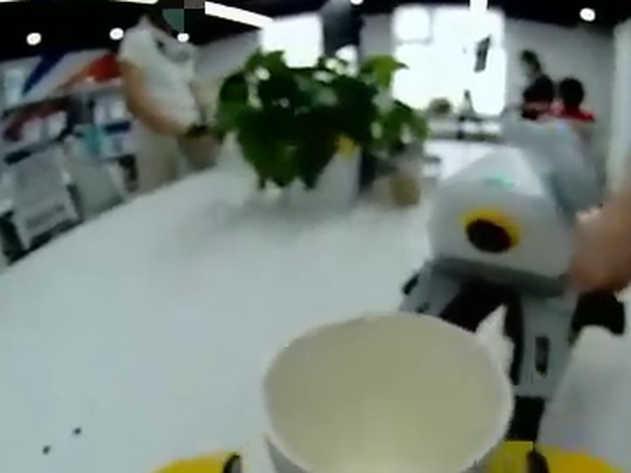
which is deeper the potted green plant at (302,123) or point (153,39) point (153,39)
Estimate the extra distance from the camera to point (437,20) compared with the table at (74,340). 156.6 inches
Please report the distance between the lens and point (449,7). 165.3 inches
What distance separates point (514,53) from the camera? 159.7 inches
